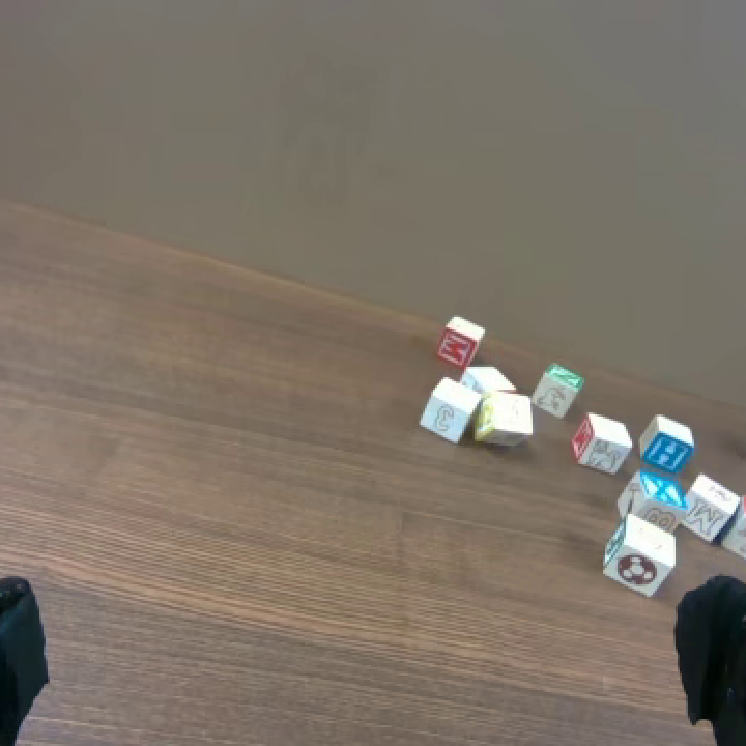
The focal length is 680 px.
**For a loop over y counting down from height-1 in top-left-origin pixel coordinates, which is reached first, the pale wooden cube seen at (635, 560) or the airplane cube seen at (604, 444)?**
the pale wooden cube

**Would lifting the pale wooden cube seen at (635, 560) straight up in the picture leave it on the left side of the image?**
no

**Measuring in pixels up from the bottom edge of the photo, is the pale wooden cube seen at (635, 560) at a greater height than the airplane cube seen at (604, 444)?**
no

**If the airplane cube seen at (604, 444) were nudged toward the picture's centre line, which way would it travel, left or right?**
left

